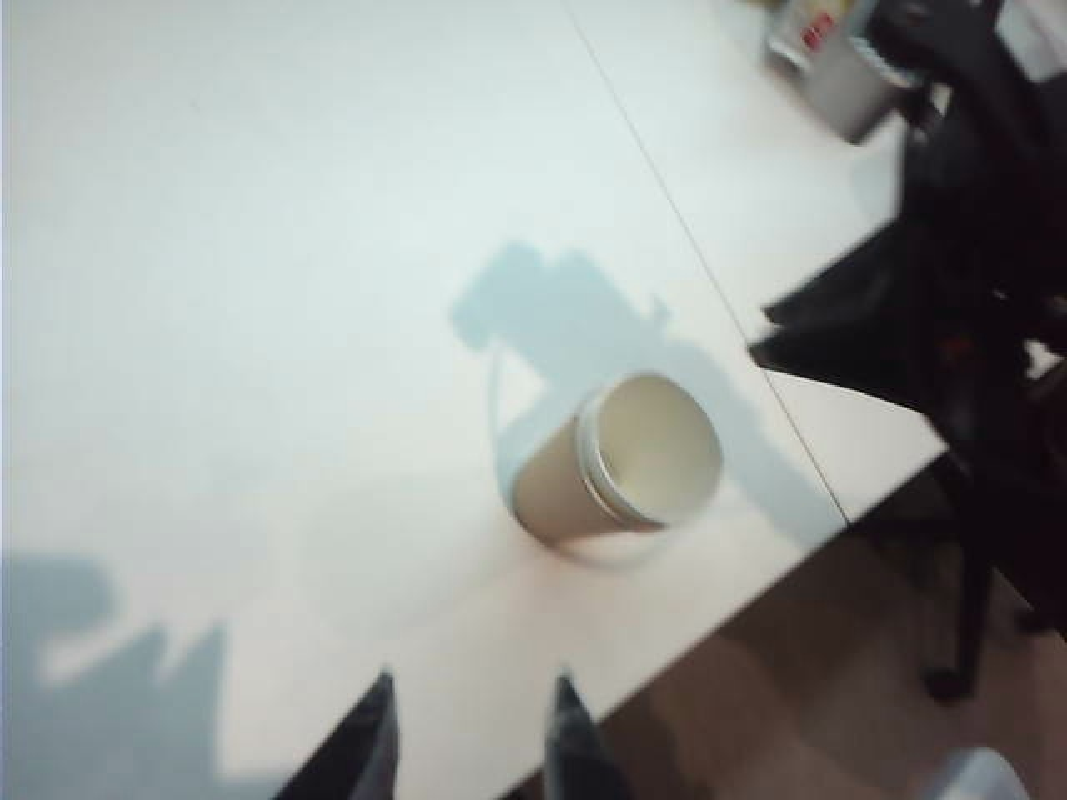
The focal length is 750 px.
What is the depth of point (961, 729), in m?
1.521
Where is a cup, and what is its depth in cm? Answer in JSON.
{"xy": [636, 462], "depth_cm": 40.9}
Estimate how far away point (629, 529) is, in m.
0.364
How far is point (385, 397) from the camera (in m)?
0.425
